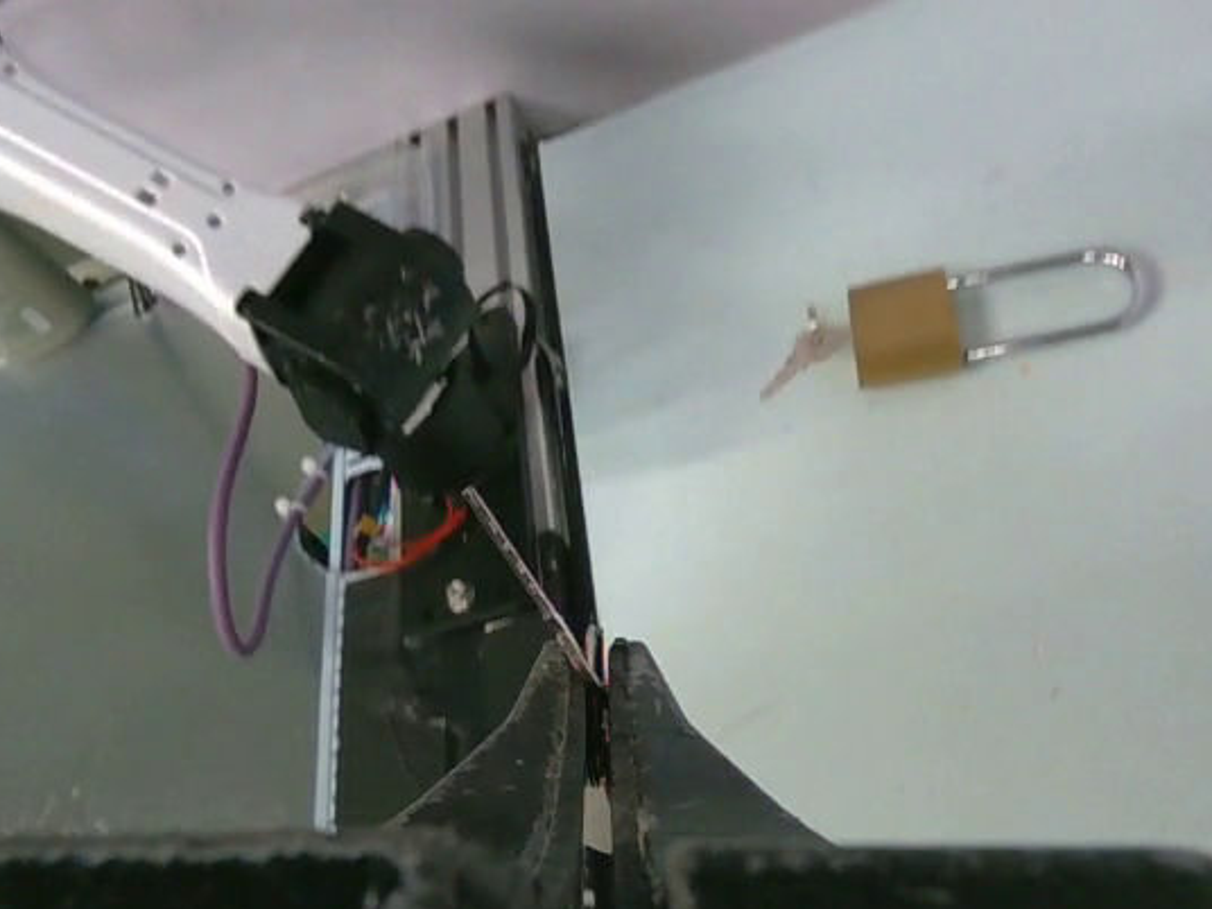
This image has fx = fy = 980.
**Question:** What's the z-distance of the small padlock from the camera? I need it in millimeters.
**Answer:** 439

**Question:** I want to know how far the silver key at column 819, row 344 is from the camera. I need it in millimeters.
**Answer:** 471

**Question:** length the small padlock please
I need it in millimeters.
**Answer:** 128

